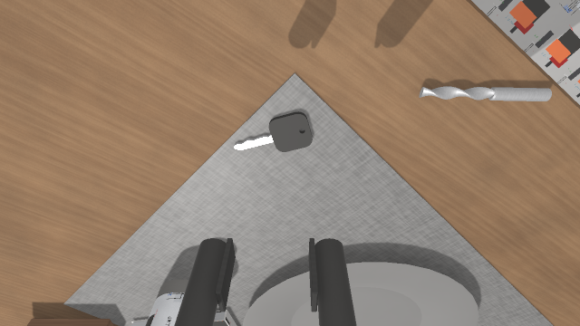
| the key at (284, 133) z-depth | 21.5 cm |
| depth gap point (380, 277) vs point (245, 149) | 7.1 cm |
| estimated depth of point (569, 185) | 24.6 cm |
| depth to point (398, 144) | 22.5 cm |
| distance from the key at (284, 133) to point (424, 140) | 10.3 cm |
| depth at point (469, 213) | 26.5 cm |
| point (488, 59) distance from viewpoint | 18.9 cm |
